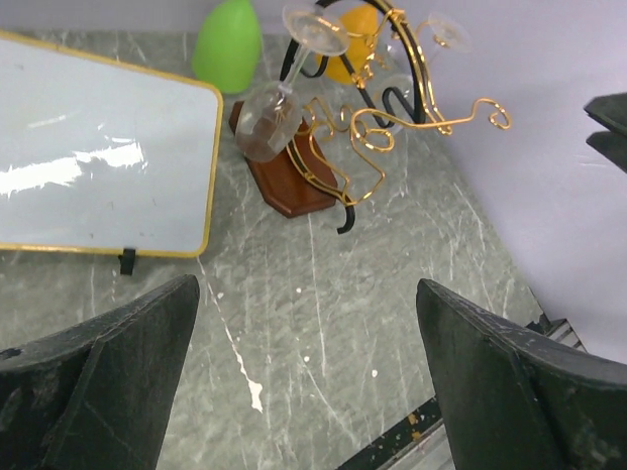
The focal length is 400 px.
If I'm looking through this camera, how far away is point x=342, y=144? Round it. ~72 cm.
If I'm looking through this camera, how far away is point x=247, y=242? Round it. ~56 cm.
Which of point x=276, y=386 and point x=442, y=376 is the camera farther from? Point x=276, y=386.
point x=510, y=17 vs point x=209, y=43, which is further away Point x=510, y=17.
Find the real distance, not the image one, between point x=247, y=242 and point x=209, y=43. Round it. ~26 cm.
